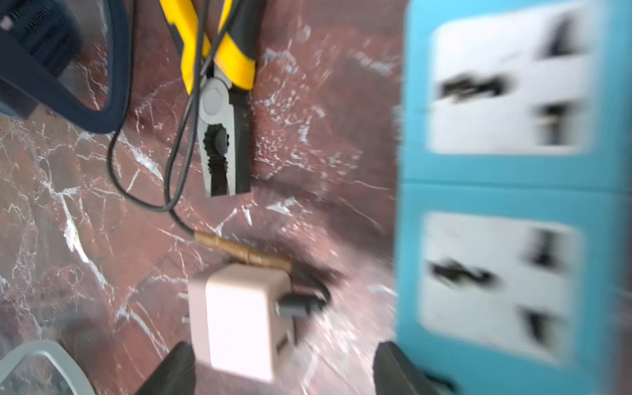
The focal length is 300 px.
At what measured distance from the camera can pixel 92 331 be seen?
0.737 feet

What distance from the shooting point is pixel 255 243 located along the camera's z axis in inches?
6.08

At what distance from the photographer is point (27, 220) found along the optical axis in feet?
0.841

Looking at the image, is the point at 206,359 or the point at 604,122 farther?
the point at 206,359

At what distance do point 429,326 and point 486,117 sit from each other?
5.8cm

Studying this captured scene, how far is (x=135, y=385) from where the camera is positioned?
0.679 feet

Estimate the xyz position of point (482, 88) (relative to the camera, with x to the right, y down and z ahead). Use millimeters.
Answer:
(44, -27, 84)

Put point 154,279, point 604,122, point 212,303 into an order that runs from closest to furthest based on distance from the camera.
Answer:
point 604,122 < point 212,303 < point 154,279

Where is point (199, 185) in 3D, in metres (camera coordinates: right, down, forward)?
(-0.069, -0.007, 0.166)

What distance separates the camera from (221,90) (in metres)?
0.135

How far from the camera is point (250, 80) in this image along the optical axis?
139mm

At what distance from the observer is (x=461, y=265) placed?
0.298ft

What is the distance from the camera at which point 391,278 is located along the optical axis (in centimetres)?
12.9

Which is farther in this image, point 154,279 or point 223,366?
point 154,279

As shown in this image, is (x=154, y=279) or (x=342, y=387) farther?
(x=154, y=279)

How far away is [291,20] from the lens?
0.443 ft

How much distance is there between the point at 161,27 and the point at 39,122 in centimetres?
16.7

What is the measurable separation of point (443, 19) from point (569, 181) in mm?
51

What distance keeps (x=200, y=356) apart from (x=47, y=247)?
220 mm

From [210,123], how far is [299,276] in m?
0.082

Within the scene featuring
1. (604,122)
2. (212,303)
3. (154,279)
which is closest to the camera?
(604,122)

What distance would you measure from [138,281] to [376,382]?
0.173 m

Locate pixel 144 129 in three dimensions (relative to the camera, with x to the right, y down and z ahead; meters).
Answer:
(-0.113, -0.041, 0.181)
